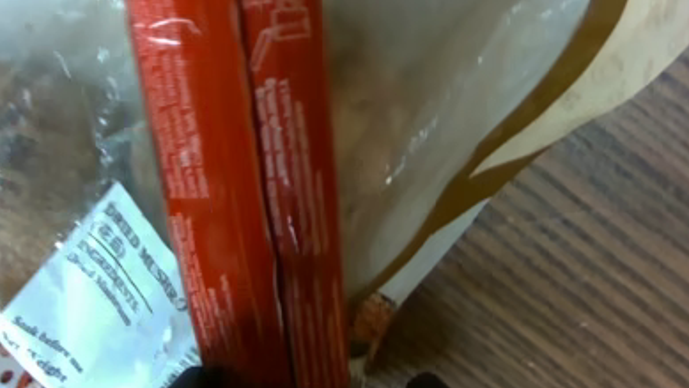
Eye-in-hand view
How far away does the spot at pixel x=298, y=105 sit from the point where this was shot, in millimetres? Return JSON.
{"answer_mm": 75}
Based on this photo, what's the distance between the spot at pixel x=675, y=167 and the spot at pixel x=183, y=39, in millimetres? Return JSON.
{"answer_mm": 93}
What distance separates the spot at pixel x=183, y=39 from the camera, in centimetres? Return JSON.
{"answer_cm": 7.2}
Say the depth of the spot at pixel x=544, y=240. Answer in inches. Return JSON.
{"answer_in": 4.6}
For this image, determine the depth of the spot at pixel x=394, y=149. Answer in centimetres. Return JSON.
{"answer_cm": 10.2}
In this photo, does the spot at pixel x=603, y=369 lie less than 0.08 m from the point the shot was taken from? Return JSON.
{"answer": false}
